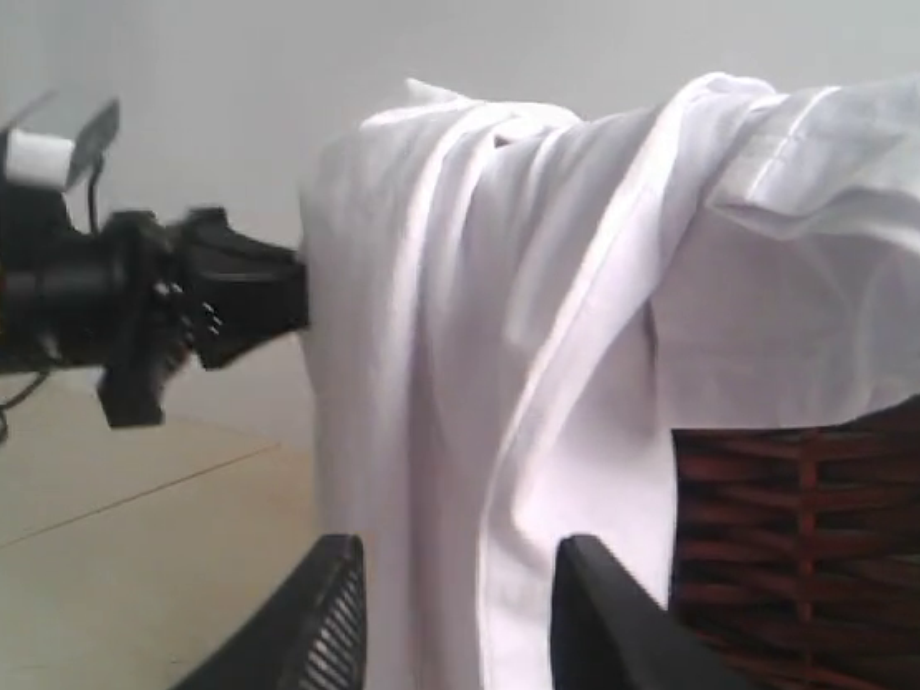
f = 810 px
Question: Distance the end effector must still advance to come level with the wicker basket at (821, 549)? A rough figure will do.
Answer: 10 cm ahead.

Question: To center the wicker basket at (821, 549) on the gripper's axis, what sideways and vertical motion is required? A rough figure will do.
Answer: The gripper should go 10 cm right and 6 cm down.

